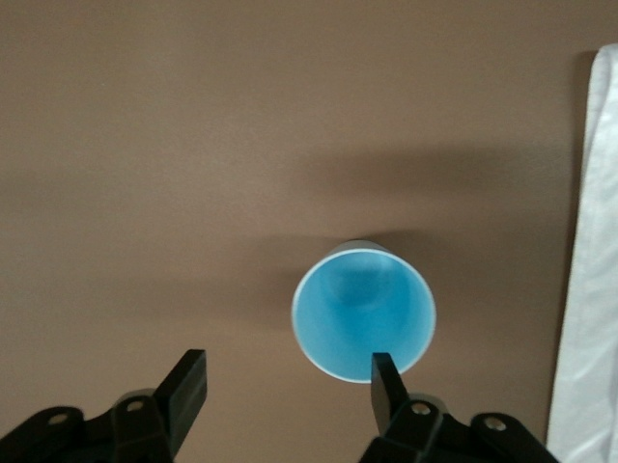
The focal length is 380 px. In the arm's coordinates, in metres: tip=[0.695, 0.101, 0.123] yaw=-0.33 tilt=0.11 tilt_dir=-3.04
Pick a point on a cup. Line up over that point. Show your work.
Cup: pixel (363, 311)
Where the gripper would land: (303, 329)
Error right in the picture ≈ 0.036 m
Error up in the picture ≈ -0.011 m (as if seen from straight overhead; perspective puts the point's pixel above the landing spot)
Picture right, in the arm's axes = (cos(yaw), sin(yaw)) = (cos(-0.33), sin(-0.33)) = (0.946, -0.324)
Picture up, in the arm's axes = (-sin(yaw), cos(yaw)) = (0.324, 0.946)
Move = error right × picture right + error up × picture up = 0.036 × (0.946, -0.324) + (-0.011) × (0.324, 0.946) = (0.030, -0.022) m
New position = tip + move = (0.695, 0.101) + (0.030, -0.022) = (0.725, 0.079) m
Length of the move = √(0.030² + (-0.022)²) = 0.037 m
Lined up before the move (within 0.02 m)? 0.037 ≥ 0.02, so no
